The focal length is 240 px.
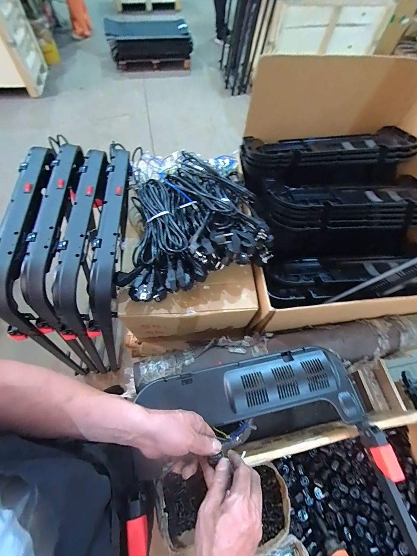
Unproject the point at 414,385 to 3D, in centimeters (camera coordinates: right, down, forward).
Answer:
(104.1, 54.1, 122.5)

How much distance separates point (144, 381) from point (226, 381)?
0.624 feet

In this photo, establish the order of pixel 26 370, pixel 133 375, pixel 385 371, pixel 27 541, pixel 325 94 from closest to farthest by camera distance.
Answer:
pixel 27 541, pixel 26 370, pixel 133 375, pixel 325 94, pixel 385 371

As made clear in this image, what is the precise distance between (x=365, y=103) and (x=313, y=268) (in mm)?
513

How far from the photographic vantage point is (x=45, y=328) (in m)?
0.632

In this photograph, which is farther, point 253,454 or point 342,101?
point 342,101

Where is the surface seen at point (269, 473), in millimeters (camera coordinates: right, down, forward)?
(150, 482, 598)

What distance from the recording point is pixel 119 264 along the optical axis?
66.9cm

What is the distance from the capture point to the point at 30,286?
20.76 inches

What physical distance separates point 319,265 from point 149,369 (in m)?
0.551

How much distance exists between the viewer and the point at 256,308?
58.8 cm

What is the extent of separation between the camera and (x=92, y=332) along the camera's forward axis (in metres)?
0.630

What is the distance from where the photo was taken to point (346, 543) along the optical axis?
0.550m

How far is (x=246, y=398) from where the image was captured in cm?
51.1

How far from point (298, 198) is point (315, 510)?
0.781m

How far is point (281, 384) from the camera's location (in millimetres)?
524

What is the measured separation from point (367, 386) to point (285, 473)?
376 mm

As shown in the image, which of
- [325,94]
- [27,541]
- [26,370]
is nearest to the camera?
[27,541]

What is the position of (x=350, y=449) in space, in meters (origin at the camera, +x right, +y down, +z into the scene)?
(0.374, 0.453, 0.640)

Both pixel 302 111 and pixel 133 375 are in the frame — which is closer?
pixel 133 375

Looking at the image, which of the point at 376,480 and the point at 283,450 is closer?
the point at 283,450

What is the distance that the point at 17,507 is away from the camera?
0.818 feet

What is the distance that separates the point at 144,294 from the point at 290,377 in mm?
365
